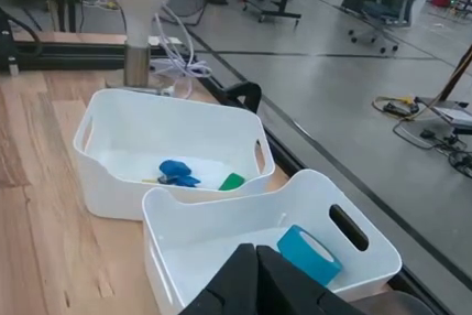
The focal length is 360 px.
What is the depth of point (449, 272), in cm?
180.0
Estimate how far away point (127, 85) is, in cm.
58.4
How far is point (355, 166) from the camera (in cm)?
244.5
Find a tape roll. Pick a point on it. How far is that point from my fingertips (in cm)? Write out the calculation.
Where the fingertips would meet: pixel (256, 259), depth ~ 10.9 cm
Tape roll: pixel (300, 247), depth ~ 33.5 cm
Ahead = object depth - fingertip depth = 33.5 - 10.9 = 22.6 cm
Right of the fingertips ~ 6.3 cm
Down from the fingertips ~ 2.7 cm
Distance = sqrt(ahead**2 + right**2 + down**2) = sqrt(22.6**2 + 6.3**2 + 2.7**2) = 23.6 cm
